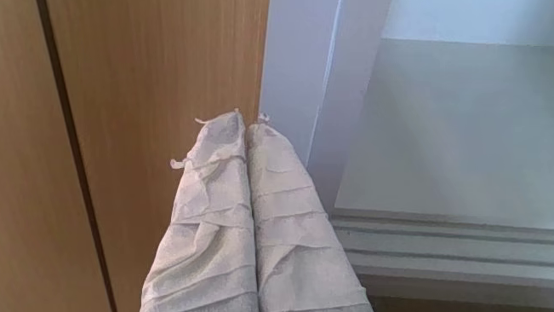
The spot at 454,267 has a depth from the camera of 867 millimetres.
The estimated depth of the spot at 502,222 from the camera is 930 millimetres.
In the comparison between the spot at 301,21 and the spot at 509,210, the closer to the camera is the spot at 301,21.
